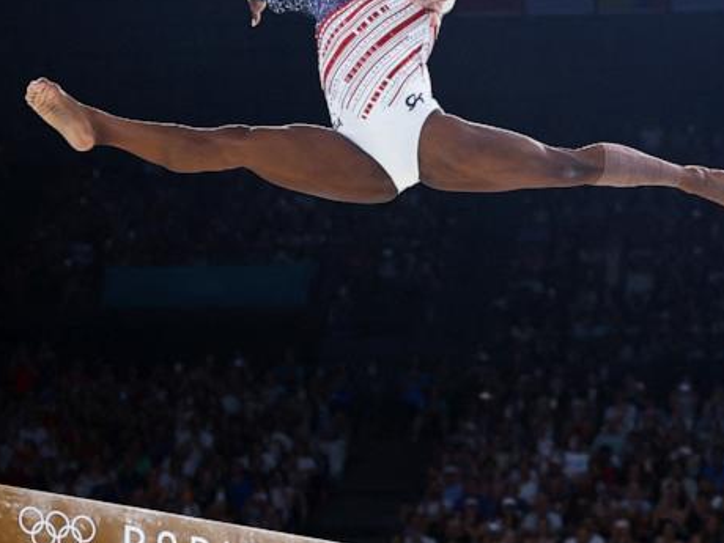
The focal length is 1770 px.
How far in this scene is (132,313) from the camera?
851 inches

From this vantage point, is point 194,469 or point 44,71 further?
point 44,71

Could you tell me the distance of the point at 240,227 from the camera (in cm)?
2277

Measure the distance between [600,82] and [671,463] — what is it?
400 inches

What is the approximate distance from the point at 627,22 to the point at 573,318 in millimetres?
6478

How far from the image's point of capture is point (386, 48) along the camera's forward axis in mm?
5127

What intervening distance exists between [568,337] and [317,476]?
382cm

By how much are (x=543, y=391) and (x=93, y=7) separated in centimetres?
1071

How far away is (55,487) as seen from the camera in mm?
17361

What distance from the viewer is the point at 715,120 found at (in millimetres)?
24787

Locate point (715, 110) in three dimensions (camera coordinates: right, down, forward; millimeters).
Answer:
(5036, -2290, 24906)

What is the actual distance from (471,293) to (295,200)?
2792 mm

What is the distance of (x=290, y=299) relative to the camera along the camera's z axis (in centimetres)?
2150

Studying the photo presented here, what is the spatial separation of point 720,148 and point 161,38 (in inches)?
328

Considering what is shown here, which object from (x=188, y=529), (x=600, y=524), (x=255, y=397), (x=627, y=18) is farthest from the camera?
(x=627, y=18)

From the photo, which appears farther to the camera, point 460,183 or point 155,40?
point 155,40

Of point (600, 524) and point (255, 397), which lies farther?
point (255, 397)

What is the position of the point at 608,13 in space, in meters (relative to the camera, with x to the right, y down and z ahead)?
(3.18, -3.33, 22.61)

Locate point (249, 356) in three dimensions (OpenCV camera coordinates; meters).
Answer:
(-1.35, 1.02, 21.52)

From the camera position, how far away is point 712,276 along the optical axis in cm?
2055

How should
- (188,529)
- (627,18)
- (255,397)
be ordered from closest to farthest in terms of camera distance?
1. (188,529)
2. (255,397)
3. (627,18)

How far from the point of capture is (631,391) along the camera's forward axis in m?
17.9

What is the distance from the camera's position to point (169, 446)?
18219 millimetres
